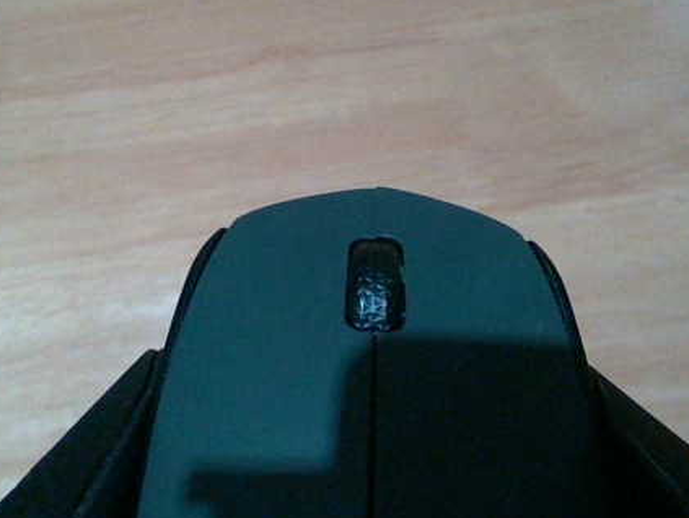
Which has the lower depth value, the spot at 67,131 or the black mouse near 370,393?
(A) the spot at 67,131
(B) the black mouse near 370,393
B
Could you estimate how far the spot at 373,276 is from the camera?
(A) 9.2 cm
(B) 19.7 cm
A
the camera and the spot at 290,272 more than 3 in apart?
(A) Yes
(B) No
A
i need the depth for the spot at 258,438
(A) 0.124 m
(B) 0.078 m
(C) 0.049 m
B
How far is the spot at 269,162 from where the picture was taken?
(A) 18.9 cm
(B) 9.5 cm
A
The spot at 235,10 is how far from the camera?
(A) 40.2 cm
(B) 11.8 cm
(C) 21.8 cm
C
